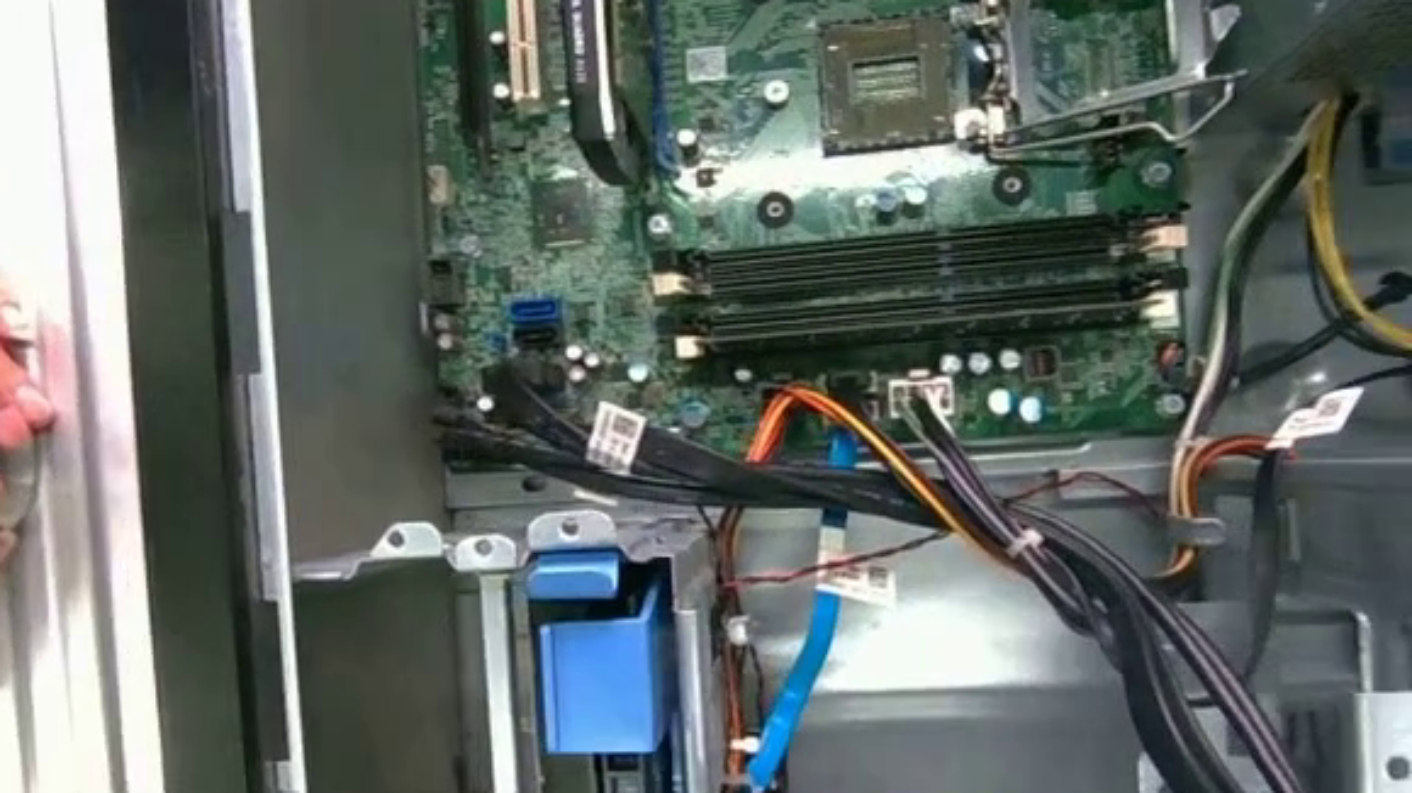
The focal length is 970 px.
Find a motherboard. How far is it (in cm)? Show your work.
Position in the image: (755, 139)
Endpoints: (427, 172), (1184, 172)
Apparent size = 1184 - 427 = 757 px
Actual size ≈ 24.7 cm
Depth = focal length · actual size / apparent size = 970 · 24.7 / 757 = 31.6 cm
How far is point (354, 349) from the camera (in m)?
0.263
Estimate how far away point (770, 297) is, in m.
0.318
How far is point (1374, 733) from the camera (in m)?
0.163
